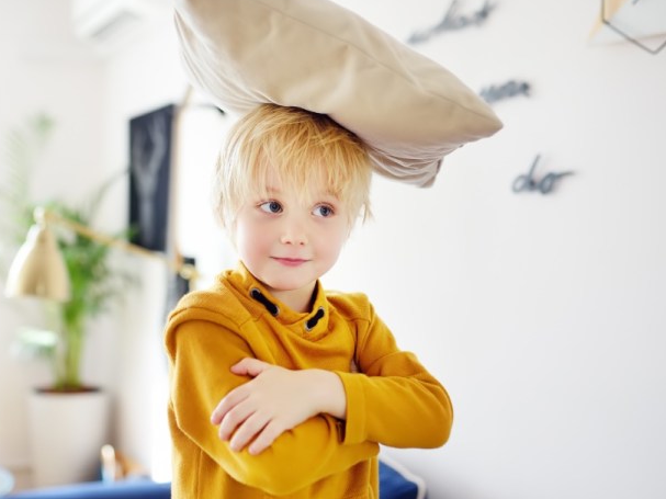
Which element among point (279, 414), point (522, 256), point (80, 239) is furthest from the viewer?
point (80, 239)

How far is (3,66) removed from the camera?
395 cm

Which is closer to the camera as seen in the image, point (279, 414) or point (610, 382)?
point (279, 414)

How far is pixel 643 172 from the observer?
1.41 metres

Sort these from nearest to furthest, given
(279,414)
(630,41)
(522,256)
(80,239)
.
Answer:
(279,414), (630,41), (522,256), (80,239)

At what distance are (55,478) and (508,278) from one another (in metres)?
2.70

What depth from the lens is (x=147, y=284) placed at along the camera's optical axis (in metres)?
3.63

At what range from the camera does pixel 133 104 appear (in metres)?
3.77

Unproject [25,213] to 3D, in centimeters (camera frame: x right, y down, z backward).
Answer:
(-138, -16, -366)

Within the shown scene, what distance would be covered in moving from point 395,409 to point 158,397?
2614 mm

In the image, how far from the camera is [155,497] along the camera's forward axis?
199 centimetres

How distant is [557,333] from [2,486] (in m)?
2.00

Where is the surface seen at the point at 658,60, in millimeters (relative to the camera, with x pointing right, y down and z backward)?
(535, -311, -1382)

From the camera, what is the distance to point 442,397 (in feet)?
3.25

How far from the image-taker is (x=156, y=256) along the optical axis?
259 centimetres

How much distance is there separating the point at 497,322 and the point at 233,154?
3.03ft

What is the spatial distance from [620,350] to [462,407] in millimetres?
465

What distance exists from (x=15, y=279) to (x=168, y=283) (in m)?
0.73

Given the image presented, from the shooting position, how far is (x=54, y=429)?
3.62 metres

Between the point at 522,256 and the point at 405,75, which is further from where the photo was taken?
the point at 522,256

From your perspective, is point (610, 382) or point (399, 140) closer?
point (399, 140)

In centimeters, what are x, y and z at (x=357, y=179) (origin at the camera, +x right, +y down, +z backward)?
(3, -8, -99)

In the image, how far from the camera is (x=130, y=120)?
12.3 ft
